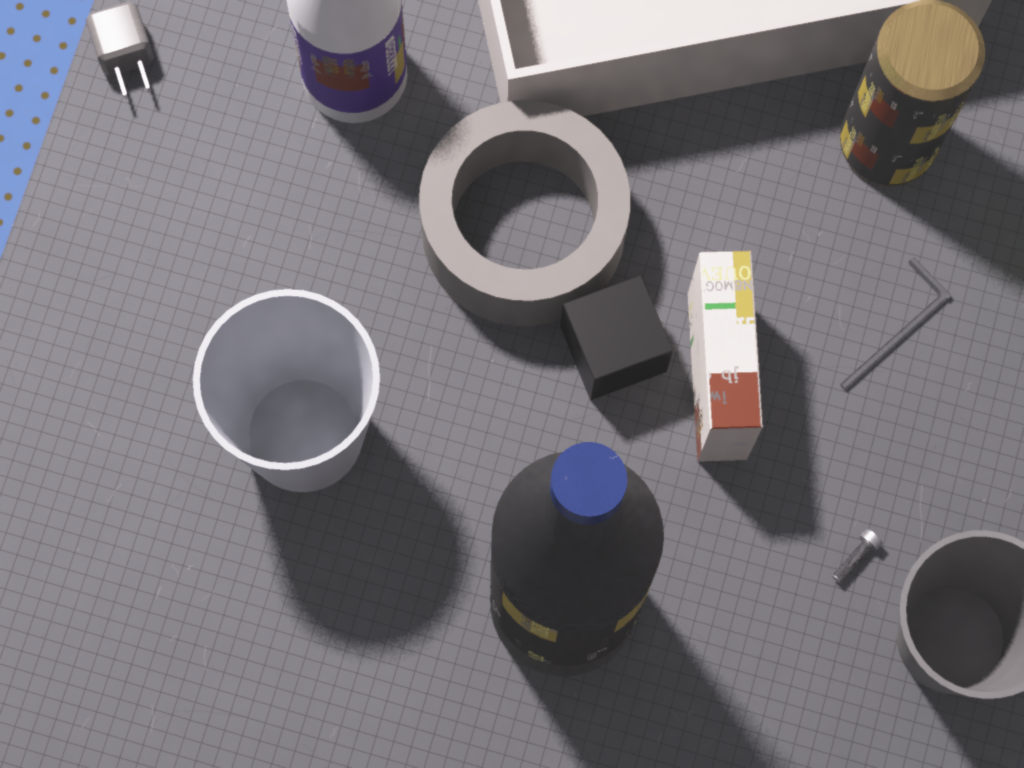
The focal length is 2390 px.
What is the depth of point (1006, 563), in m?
1.182
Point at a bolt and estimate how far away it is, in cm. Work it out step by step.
Location: (858, 554)
Endpoints: (833, 578), (876, 535)
Apparent size = √((876 − 833)² + (578 − 535)²) = 61 px
Physical size ≈ 3.1 cm
Distance from the camera = focal length × physical size / apparent size = 2390 × 3.1 / 61 = 121.5 cm
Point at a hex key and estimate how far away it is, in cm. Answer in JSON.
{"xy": [904, 330], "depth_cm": 126.7}
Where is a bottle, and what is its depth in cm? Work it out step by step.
Location: (572, 559)
Endpoints: (491, 557), (659, 561)
Apparent size = √((659 − 491)² + (561 − 557)²) = 168 px
Physical size ≈ 7.3 cm
Distance from the camera = focal length × physical size / apparent size = 2390 × 7.3 / 168 = 103.9 cm
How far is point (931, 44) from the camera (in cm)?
116.8
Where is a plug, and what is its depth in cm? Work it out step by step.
Location: (120, 40)
Endpoints: (98, 59), (149, 43)
Apparent size = √((149 − 98)² + (59 − 43)²) = 53 px
Physical size ≈ 2.8 cm
Distance from the camera = focal length × physical size / apparent size = 2390 × 2.8 / 53 = 126.3 cm
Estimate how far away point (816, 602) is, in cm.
123.4
